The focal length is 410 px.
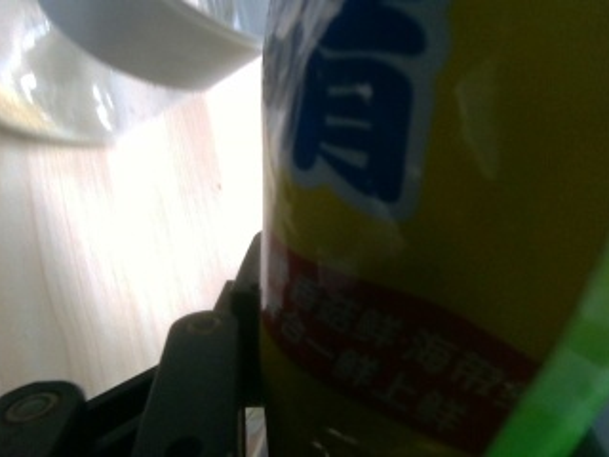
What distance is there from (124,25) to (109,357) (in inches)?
5.36

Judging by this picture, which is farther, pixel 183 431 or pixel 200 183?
pixel 200 183

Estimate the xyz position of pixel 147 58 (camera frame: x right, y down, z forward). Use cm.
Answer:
(-4.6, -5.0, 12.3)

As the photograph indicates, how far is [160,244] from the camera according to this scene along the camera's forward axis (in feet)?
0.702

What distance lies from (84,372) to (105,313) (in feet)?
0.083

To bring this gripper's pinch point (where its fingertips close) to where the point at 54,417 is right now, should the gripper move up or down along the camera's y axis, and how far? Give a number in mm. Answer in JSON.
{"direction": "down", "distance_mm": 19}

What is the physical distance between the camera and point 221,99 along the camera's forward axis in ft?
0.902

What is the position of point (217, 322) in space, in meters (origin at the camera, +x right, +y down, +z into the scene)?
(-0.017, 0.019, 0.082)

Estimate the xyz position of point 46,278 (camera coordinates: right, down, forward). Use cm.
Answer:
(-10.3, 2.0, 16.8)

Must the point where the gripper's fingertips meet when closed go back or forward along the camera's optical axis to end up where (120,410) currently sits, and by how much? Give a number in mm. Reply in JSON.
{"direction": "back", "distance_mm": 39}

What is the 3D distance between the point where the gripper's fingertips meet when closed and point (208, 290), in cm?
14.0

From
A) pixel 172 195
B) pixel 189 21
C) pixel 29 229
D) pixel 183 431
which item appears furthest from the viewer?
pixel 172 195

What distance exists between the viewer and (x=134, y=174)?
8.25 inches

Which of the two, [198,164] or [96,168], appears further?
[198,164]

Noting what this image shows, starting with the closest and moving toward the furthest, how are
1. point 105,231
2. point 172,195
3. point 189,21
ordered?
1. point 189,21
2. point 105,231
3. point 172,195

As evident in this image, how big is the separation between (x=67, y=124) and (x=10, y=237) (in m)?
0.057

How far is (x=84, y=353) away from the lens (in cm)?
17.4

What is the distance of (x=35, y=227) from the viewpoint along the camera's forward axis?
16.9 cm

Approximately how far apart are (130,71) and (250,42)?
0.124 ft

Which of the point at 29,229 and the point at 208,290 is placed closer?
the point at 29,229

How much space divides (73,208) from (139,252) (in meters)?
0.036

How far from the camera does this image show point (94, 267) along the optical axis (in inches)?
7.25

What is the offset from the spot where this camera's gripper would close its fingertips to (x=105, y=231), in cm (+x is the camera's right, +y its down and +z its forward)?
(-10.4, -0.7, 8.0)

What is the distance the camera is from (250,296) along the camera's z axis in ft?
0.302

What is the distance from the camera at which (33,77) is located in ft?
0.590

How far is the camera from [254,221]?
0.895 ft

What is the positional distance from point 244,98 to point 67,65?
0.123 m
